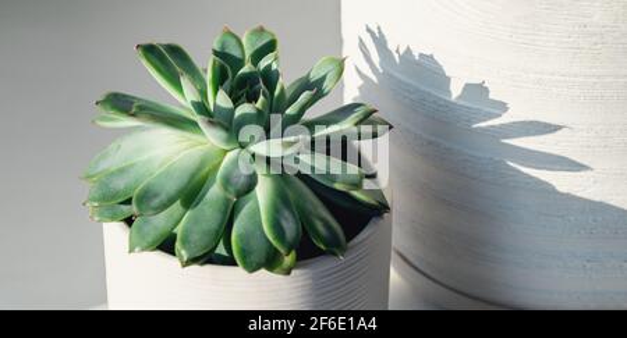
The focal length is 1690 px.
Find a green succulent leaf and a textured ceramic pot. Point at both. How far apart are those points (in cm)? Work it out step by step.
Green succulent leaf: pixel (137, 149), depth ~ 71.7 cm
Textured ceramic pot: pixel (250, 288), depth ~ 69.0 cm
Gap across the image ~ 7.5 cm
Depth gap = 71.7 - 69.0 = 2.7 cm
Total distance = sqrt(gap across the image**2 + depth gap**2) = sqrt(7.5**2 + 2.7**2) = 8.0 cm
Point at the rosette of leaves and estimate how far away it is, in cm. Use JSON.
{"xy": [212, 160], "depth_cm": 70.1}
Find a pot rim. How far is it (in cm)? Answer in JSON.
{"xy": [300, 263], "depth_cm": 69.7}
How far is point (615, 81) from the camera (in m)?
0.718
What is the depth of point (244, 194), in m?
0.681
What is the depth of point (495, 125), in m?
0.739
